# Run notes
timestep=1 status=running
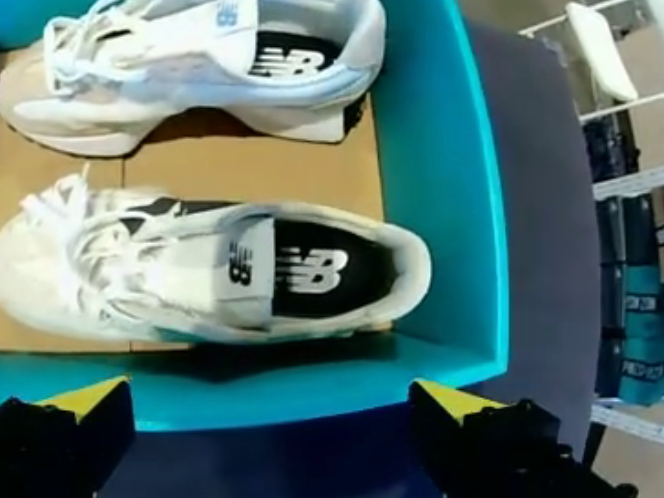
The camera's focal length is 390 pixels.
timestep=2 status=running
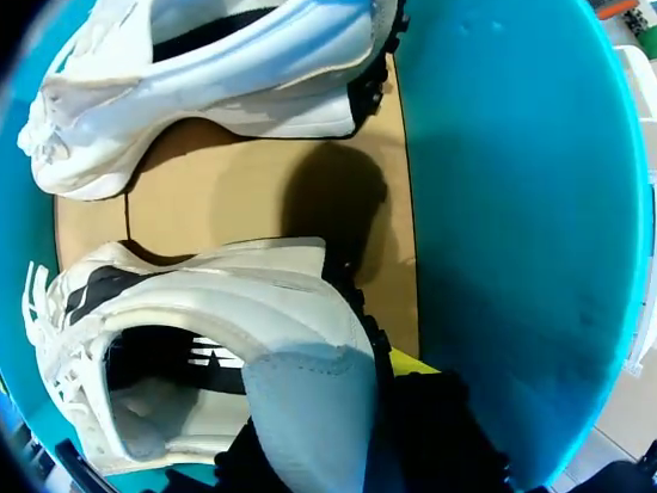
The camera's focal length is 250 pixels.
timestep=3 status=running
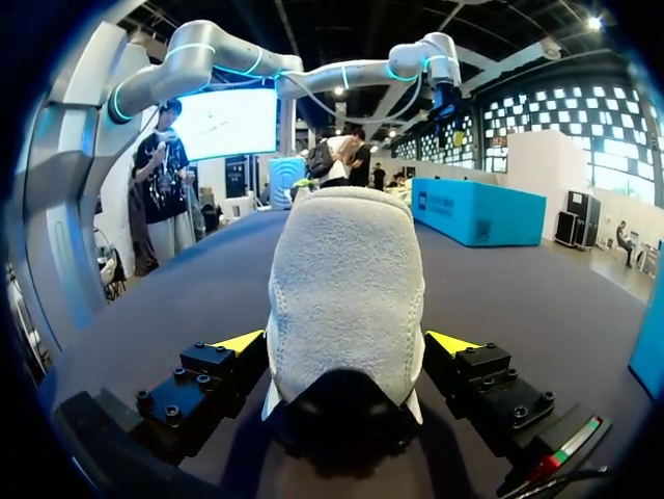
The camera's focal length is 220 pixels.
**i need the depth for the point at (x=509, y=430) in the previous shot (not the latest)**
5.8 cm

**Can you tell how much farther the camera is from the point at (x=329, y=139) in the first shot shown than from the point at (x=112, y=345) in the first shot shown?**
5.0 cm

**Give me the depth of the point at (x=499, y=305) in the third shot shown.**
20.9 cm

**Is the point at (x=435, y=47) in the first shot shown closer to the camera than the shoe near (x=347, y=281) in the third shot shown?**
no

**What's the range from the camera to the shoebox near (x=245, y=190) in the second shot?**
14.7 cm

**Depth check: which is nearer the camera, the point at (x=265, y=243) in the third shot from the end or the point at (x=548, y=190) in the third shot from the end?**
the point at (x=265, y=243) in the third shot from the end

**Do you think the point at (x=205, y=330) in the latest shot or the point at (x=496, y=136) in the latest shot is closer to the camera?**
the point at (x=205, y=330) in the latest shot

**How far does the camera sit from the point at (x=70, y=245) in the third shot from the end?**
16.7 cm

